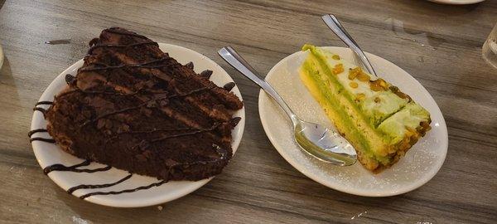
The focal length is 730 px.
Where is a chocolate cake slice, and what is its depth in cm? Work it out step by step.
Location: (144, 112)
Opposite edges: (66, 87), (230, 138)
Apparent size = sqrt((230 - 66)**2 + (138 - 87)**2) = 172 px
Physical size ~ 14.5 cm
Distance = focal length * physical size / apparent size = 730 * 14.5 / 172 = 61.5 cm
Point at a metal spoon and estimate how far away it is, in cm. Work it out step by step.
Location: (302, 129)
Opposite edges: (221, 48), (350, 164)
Apparent size = sqrt((350 - 221)**2 + (164 - 48)**2) = 173 px
Physical size ~ 15.8 cm
Distance = focal length * physical size / apparent size = 730 * 15.8 / 173 = 66.7 cm
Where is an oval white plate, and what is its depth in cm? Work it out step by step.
Location: (117, 174)
Opposite edges: (50, 177), (241, 98)
Apparent size = sqrt((241 - 50)**2 + (177 - 98)**2) = 207 px
Physical size ~ 16.9 cm
Distance = focal length * physical size / apparent size = 730 * 16.9 / 207 = 59.6 cm
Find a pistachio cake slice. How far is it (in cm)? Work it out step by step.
Location: (364, 108)
Opposite edges: (302, 50), (410, 148)
Apparent size = sqrt((410 - 302)**2 + (148 - 50)**2) = 146 px
Physical size ~ 13.5 cm
Distance = focal length * physical size / apparent size = 730 * 13.5 / 146 = 67.5 cm
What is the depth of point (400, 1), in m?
0.892
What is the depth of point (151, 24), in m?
0.794
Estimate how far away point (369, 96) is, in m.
0.677
